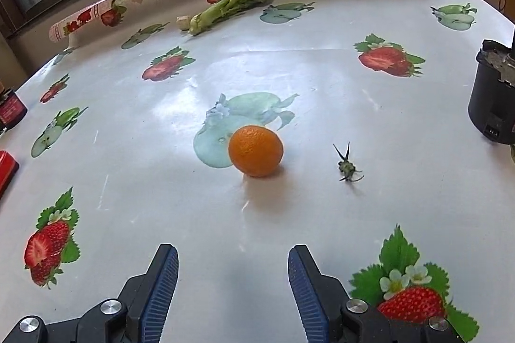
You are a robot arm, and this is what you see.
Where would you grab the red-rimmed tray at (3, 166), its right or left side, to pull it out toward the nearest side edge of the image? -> left
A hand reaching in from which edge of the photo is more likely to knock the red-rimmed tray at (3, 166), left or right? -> left
